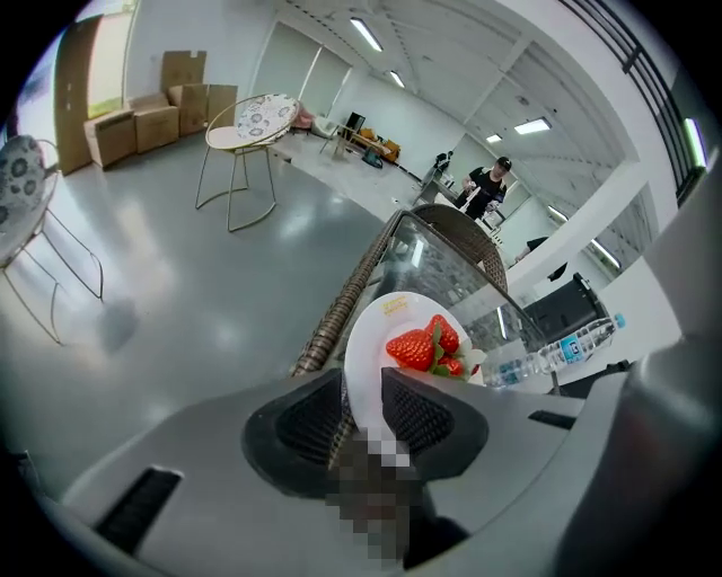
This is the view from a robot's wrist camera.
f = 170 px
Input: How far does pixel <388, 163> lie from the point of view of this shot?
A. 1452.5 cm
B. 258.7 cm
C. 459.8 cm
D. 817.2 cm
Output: C
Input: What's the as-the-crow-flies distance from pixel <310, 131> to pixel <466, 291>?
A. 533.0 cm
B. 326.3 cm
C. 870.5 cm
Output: A
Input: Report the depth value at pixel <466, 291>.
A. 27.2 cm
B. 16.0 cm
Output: A
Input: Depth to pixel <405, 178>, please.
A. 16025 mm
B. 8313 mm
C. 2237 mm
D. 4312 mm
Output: D
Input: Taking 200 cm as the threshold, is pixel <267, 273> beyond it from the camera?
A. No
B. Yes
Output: A
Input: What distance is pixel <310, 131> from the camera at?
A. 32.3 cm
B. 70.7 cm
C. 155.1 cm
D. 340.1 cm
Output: D
